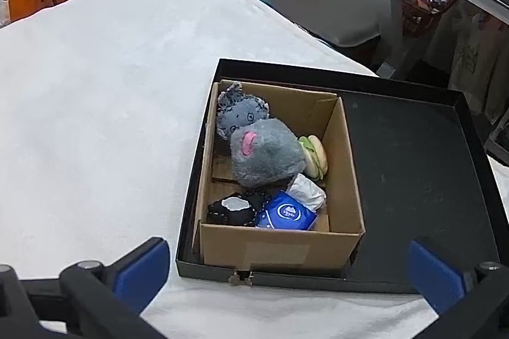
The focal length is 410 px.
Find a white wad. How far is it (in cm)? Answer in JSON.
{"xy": [310, 191], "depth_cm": 46.9}
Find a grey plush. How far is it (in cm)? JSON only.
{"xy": [265, 152], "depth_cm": 43.7}
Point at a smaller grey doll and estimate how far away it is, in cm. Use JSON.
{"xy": [240, 110], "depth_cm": 49.1}
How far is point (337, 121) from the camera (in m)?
0.499
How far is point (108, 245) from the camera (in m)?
0.421
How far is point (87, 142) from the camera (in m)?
0.518
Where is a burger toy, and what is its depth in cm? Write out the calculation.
Position in the image: (318, 157)
Opposite edges: (309, 134), (318, 181)
Apparent size = √((318 − 309)² + (181 − 134)²) = 48 px
Physical size ≈ 5.9 cm
Distance = focal length × physical size / apparent size = 410 × 5.9 / 48 = 50.4 cm
